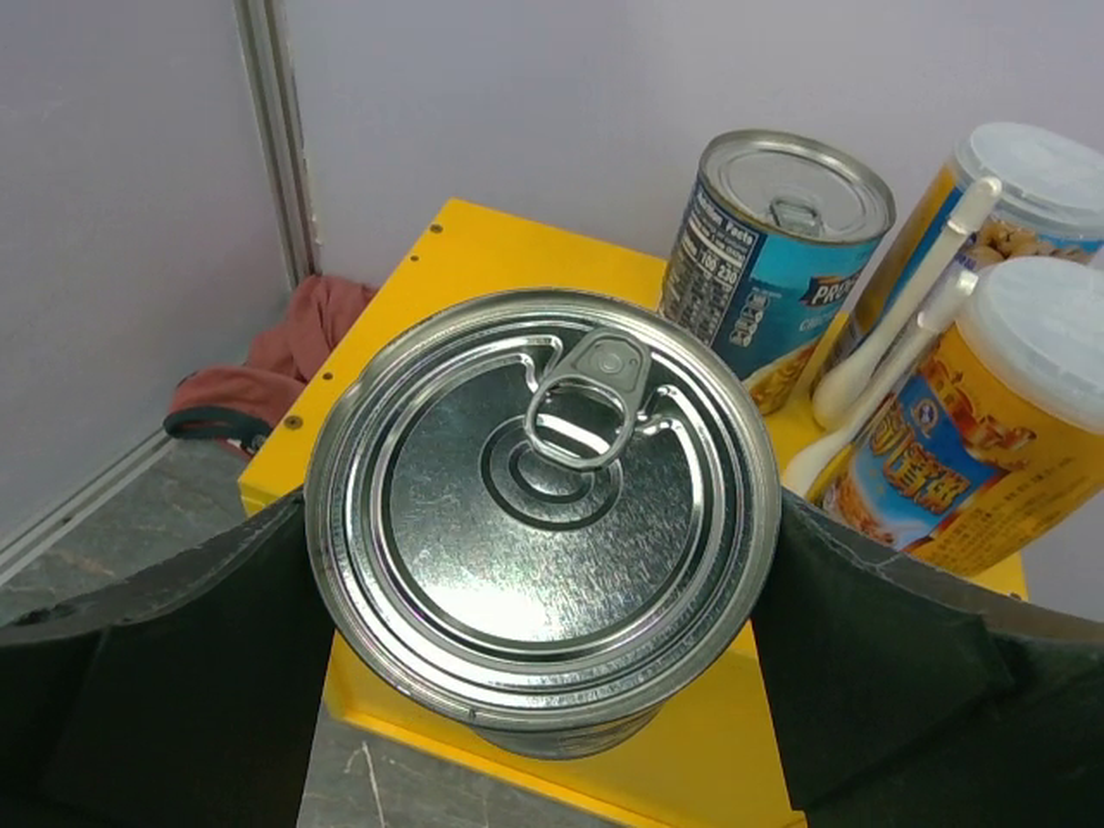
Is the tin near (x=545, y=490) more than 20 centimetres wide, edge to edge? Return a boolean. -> False
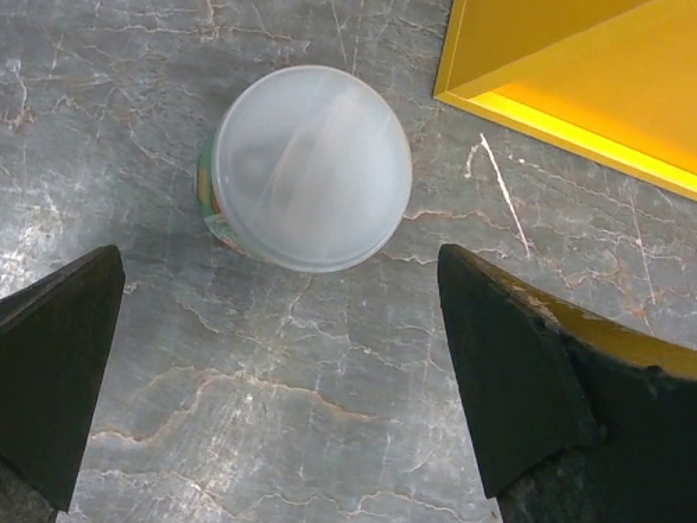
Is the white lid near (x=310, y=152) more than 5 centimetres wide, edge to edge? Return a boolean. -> True
